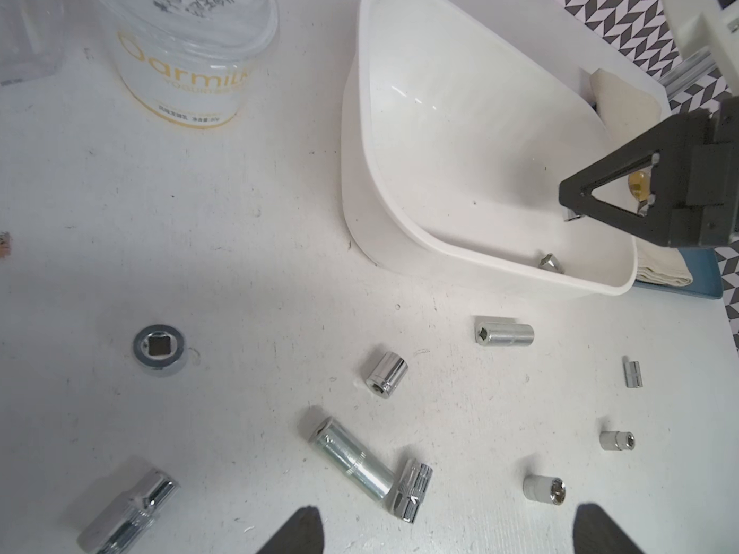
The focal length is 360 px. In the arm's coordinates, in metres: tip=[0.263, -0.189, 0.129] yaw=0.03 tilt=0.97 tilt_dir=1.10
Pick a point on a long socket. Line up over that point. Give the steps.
Long socket: pixel (352, 458)
Going straight down, the gripper lands at: (298, 474)
Gap right in the picture ≈ 0.021 m
Gap up in the picture ≈ 0.007 m
Picture right, in the arm's axes = (cos(yaw), sin(yaw)) = (cos(0.03), sin(0.03)) = (1.000, 0.030)
Picture up, in the arm's axes = (-sin(yaw), cos(yaw)) = (-0.030, 1.000)
Move = gap right × picture right + gap up × picture up = 0.021 × (1.000, 0.030) + 0.007 × (-0.030, 1.000) = (0.021, 0.008) m
Target = tip + move = (0.263, -0.189) + (0.021, 0.008) = (0.284, -0.181) m
Distance to move = √(0.021² + 0.008²) = 0.022 m
Lined up before moving (within 0.02 m)? 0.022 ≥ 0.02, so no
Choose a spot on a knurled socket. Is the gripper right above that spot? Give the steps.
Knurled socket: pixel (413, 484)
Going straight down, the gripper lands at: (298, 474)
Gap right in the picture ≈ 0.060 m
Gap up in the picture ≈ -0.007 m
Picture right, in the arm's axes = (cos(yaw), sin(yaw)) = (cos(0.03), sin(0.03)) = (1.000, 0.030)
Picture up, in the arm's axes = (-sin(yaw), cos(yaw)) = (-0.030, 1.000)
Move = gap right × picture right + gap up × picture up = 0.060 × (1.000, 0.030) + (-0.007) × (-0.030, 1.000) = (0.060, -0.005) m
Target = tip + move = (0.263, -0.189) + (0.060, -0.005) = (0.323, -0.194) m
Distance to move = √(0.060² + (-0.005)²) = 0.060 m
Lined up (within 0.02 m)? 0.060 ≥ 0.02, so no
